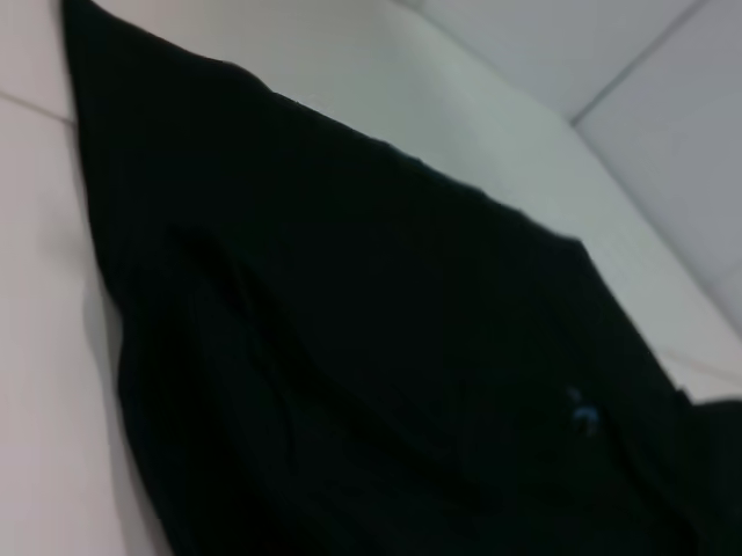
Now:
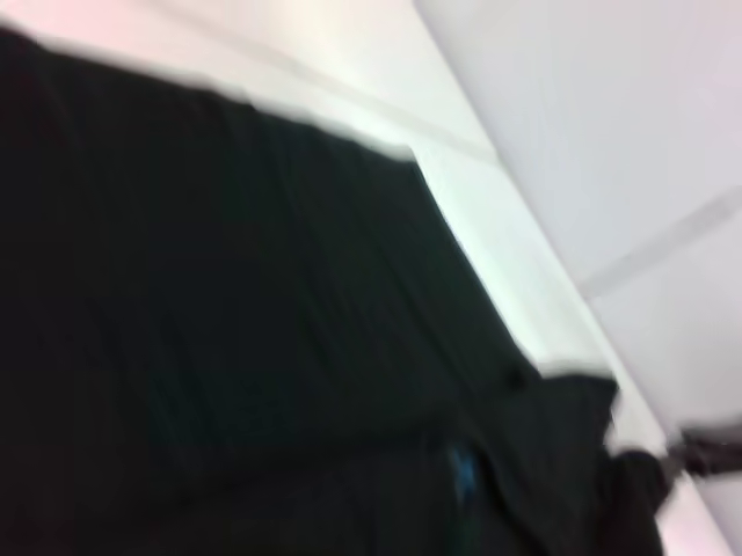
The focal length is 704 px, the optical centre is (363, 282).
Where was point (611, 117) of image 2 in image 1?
out of view
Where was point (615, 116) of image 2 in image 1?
out of view
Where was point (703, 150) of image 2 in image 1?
out of view
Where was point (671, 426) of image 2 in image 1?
out of view
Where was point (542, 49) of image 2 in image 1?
out of view
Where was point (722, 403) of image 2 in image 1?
out of view
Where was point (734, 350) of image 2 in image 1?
out of view
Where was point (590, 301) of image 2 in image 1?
out of view
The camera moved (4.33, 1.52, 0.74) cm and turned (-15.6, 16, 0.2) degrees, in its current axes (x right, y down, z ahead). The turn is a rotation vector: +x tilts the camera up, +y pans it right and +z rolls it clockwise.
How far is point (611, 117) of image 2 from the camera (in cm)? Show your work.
In image 1: out of view, so can't triangulate
Estimated depth ≈ 91.3 cm
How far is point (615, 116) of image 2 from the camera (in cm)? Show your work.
In image 1: out of view, so can't triangulate
Estimated depth ≈ 91.1 cm
